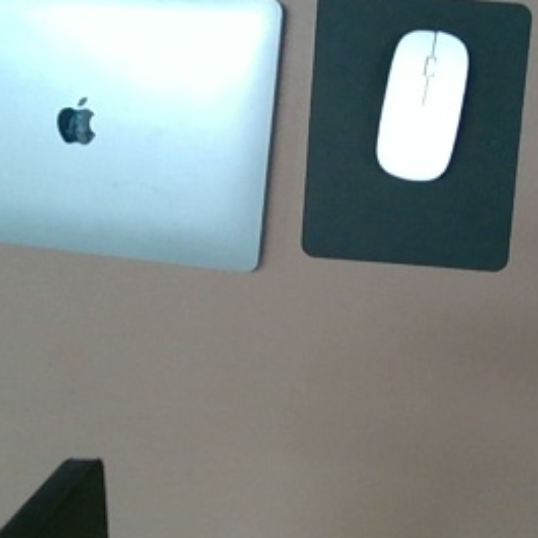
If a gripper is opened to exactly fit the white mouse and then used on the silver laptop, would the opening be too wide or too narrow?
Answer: too narrow
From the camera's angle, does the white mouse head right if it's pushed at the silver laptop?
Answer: no
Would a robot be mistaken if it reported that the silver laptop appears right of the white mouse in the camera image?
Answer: yes
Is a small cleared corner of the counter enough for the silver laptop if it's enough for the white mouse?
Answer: no
